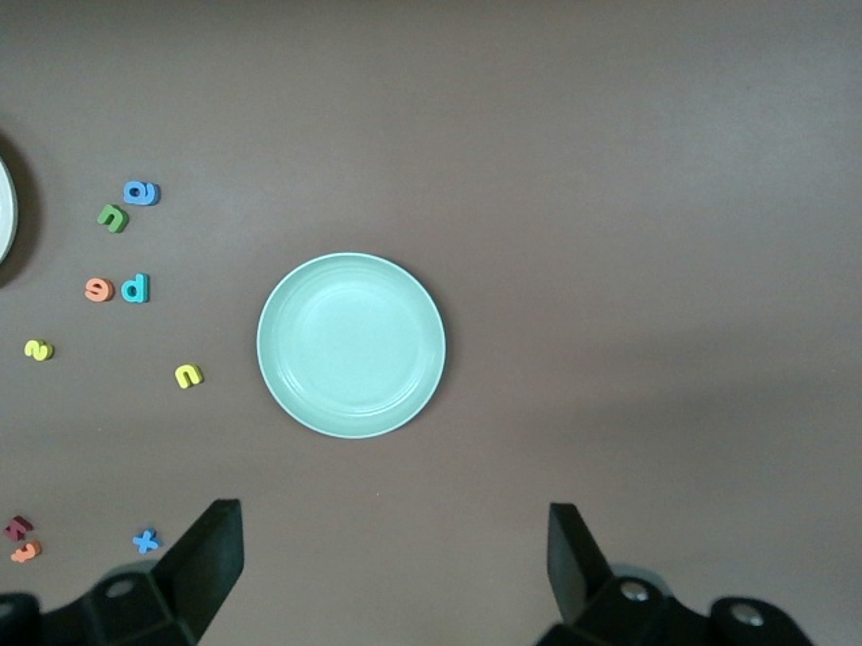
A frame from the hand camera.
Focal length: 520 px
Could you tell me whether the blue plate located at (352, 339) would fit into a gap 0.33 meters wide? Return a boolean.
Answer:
True
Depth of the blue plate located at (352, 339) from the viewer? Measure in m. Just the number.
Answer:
0.566
